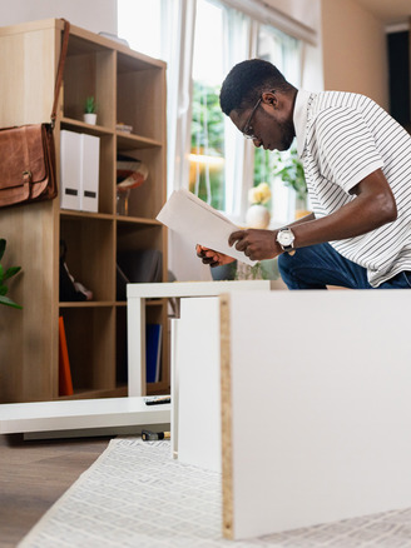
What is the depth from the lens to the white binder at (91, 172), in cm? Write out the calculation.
Edge pixels: (90, 135), (90, 212)
Physical span across the view ≈ 30.2 cm
Apparent span = 212 - 135 = 77 px
Focal length ≈ 830 px
Depth = focal length * physical span / apparent span = 830 * 30.2 / 77 = 325.5 cm
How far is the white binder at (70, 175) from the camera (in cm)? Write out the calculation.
Edge pixels: (70, 131), (70, 209)
Physical span across the view ≈ 29.6 cm
Apparent span = 209 - 131 = 78 px
Depth = focal length * physical span / apparent span = 830 * 29.6 / 78 = 315.0 cm
